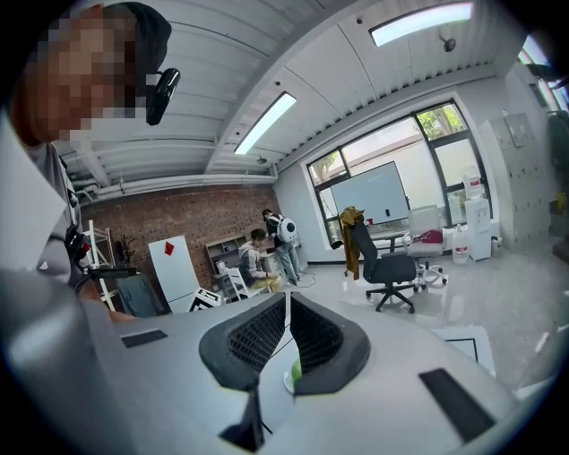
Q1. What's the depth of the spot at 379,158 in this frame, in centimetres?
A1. 220.1 cm

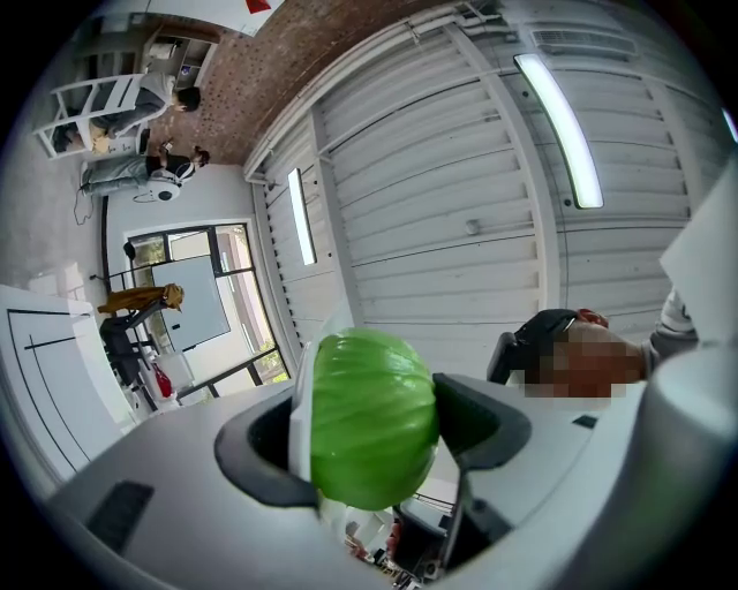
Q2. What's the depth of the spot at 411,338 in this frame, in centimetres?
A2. 192.4 cm

